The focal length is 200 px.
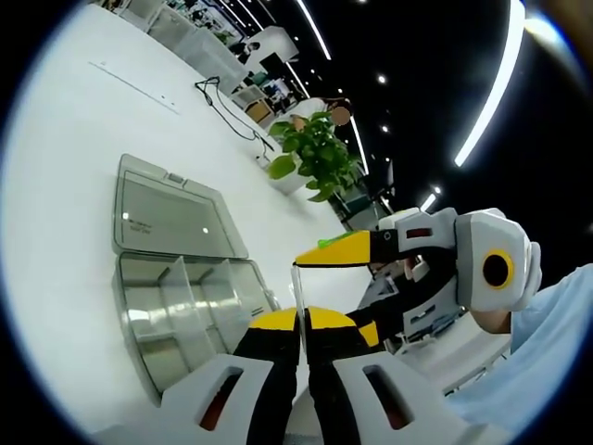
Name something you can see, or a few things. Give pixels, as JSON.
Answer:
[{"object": "box", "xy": [140, 320]}]

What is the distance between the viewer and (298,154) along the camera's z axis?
0.59 meters

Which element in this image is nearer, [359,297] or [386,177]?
[359,297]

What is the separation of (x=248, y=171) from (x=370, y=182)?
5.864 feet

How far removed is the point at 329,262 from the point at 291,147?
1.768 ft

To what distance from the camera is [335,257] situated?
11.4 cm

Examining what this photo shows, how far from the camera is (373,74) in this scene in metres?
2.91

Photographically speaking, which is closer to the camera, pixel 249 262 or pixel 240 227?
pixel 249 262

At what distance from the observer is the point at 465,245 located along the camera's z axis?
0.11m

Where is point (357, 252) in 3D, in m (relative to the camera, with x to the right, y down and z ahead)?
(0.034, 0.019, 0.114)

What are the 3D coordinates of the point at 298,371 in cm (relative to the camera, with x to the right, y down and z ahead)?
(-0.4, 21.3, 21.8)

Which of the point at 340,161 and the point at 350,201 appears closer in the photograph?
the point at 340,161

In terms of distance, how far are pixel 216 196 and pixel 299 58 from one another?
18.431 feet

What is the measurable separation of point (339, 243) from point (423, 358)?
2529 mm

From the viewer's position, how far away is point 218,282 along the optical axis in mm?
189

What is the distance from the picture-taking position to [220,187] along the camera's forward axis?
0.34 metres

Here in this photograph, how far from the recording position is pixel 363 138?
4.87m

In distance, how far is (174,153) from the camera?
261 mm
